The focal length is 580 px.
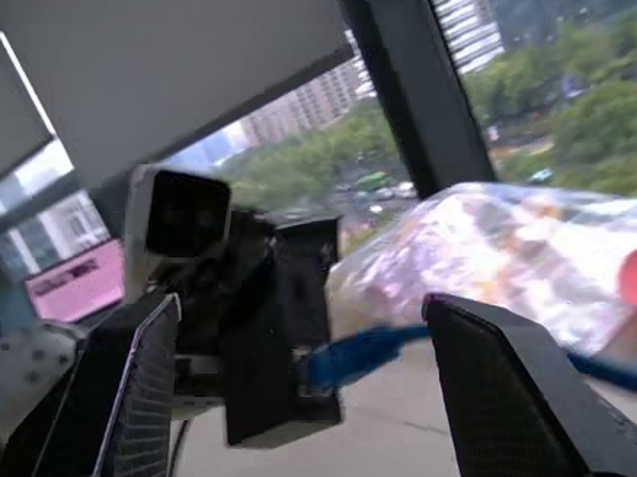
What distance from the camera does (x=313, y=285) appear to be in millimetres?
177

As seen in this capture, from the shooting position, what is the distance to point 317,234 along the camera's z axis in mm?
212

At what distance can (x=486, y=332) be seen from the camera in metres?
0.08

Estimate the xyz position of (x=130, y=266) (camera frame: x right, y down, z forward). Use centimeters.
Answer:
(-8.0, 1.2, 23.6)

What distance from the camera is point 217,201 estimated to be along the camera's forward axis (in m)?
0.24

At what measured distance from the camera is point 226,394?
17.6 cm

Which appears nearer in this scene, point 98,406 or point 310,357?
point 98,406

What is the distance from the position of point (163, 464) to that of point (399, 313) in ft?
1.64

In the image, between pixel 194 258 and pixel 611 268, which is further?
pixel 611 268

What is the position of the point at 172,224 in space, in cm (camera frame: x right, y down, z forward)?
(-6.0, -0.6, 23.0)

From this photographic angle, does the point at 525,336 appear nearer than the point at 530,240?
Yes

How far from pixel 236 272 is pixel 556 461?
14.0 cm

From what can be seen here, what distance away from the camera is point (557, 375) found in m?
0.07

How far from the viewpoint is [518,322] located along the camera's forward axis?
0.274 ft

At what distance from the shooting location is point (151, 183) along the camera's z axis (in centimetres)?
22.5

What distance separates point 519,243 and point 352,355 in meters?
0.47

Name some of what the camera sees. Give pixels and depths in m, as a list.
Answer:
- plug (352,354): 0.144 m
